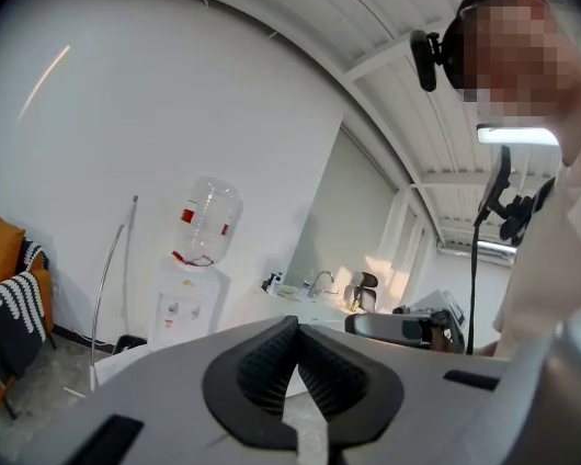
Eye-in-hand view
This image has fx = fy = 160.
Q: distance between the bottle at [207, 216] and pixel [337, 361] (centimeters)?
about 80.8 centimeters
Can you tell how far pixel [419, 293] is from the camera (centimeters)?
about 327.2 centimeters
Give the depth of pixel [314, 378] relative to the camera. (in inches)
about 3.1 inches
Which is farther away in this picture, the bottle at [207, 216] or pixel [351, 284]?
pixel [351, 284]
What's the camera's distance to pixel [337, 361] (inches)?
about 2.6 inches
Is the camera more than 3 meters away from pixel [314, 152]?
no
